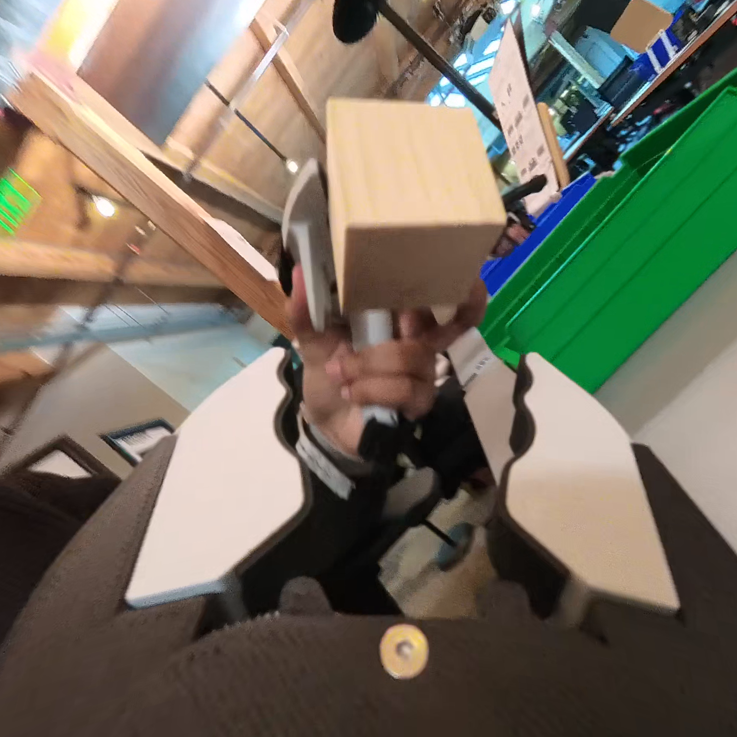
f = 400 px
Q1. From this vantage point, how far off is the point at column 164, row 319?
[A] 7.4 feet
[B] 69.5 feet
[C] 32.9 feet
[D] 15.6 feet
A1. D

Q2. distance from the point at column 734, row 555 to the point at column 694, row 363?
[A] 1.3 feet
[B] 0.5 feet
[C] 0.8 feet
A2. C

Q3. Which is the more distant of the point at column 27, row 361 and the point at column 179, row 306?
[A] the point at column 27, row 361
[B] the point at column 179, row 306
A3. B

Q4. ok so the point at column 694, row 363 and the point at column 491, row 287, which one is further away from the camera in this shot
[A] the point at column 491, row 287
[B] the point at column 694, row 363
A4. A

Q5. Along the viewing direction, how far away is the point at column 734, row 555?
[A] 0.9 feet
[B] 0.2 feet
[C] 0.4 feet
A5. B

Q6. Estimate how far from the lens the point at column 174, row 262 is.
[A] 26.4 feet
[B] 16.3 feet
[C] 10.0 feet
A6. B

